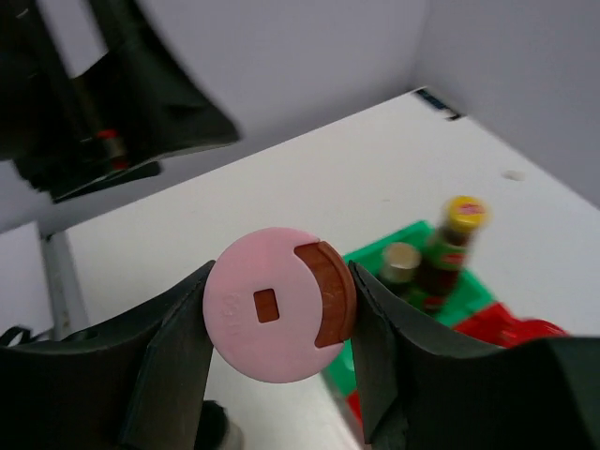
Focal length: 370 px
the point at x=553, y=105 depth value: 0.541 meters
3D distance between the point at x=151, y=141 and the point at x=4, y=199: 0.483 meters
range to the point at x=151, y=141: 0.168 meters
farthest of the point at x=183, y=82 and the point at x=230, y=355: the point at x=183, y=82
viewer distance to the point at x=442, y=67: 0.690 meters
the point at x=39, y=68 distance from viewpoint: 0.161 meters
